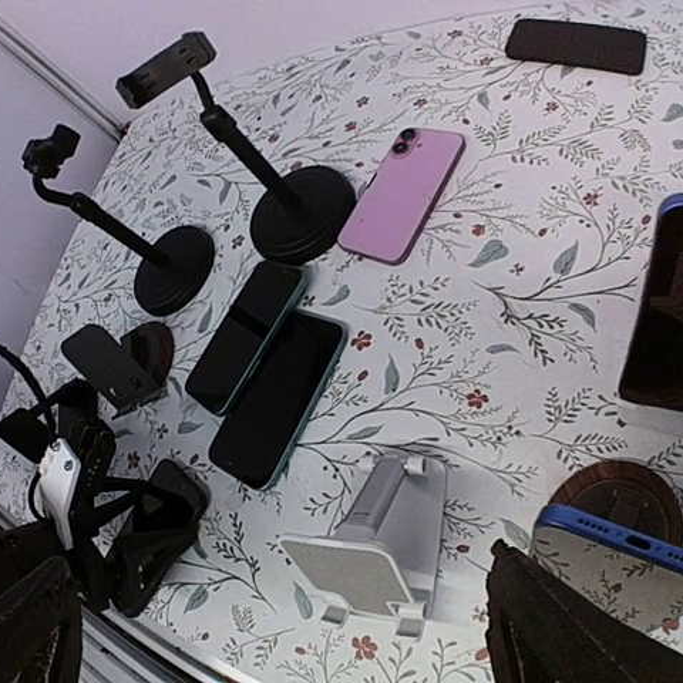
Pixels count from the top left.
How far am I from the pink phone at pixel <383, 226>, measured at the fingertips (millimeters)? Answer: The fingertips are 351 millimeters from the pink phone at pixel <383, 226>.
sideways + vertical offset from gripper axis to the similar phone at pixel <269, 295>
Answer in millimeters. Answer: In the gripper's frame, pointing the fingers straight at the similar phone at pixel <269, 295> calls for a shift of 6 millimeters left and 61 millimeters down.
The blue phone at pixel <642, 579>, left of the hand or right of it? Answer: The blue phone at pixel <642, 579>? right.
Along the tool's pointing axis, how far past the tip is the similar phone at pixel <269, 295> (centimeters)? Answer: 34.3 centimeters.
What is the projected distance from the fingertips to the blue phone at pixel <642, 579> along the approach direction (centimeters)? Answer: About 0.7 centimeters.
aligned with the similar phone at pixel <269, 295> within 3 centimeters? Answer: nope
